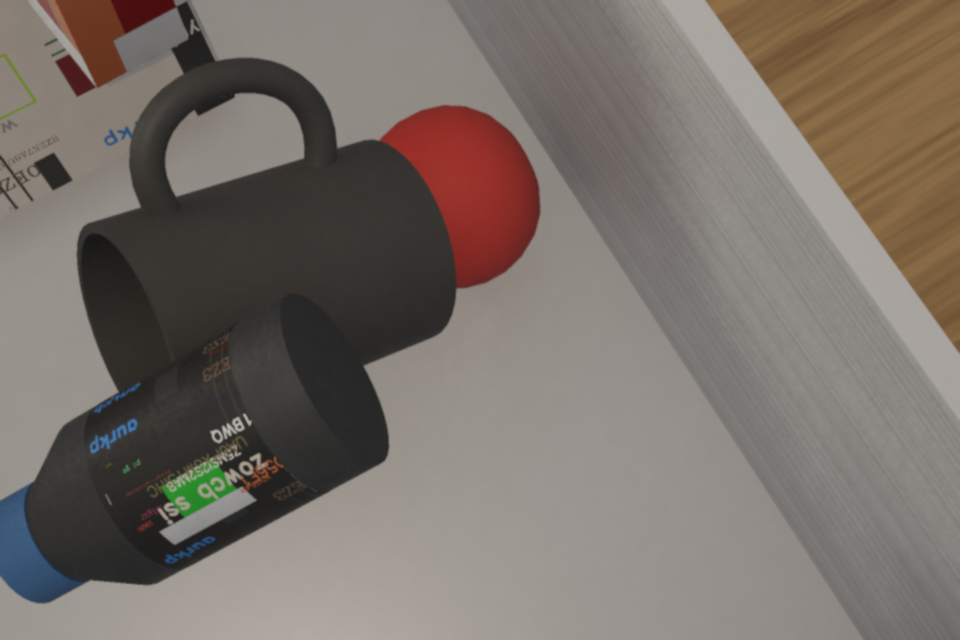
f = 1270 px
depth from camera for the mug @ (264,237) 355 mm.
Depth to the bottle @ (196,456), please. 299 mm.
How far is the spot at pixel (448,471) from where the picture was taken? 448 mm.
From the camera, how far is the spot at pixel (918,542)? 341 mm.
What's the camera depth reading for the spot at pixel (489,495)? 445 mm.
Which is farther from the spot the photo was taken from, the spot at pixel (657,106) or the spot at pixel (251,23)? The spot at pixel (251,23).
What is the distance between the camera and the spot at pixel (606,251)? 472 mm.
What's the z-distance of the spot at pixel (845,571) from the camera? 411 mm.
